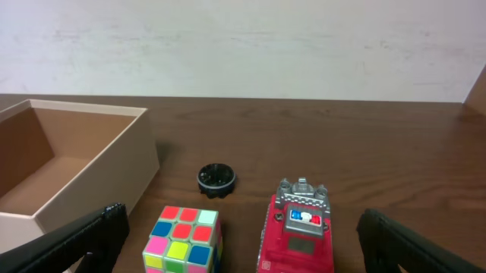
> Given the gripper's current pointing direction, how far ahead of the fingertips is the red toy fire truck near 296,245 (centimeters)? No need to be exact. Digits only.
8
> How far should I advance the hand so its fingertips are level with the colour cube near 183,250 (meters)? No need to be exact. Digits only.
0.07
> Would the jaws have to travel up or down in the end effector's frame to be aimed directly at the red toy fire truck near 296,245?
down
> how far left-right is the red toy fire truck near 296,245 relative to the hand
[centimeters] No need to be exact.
right: 5
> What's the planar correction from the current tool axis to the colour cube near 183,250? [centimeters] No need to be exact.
left: 5, then down: 10
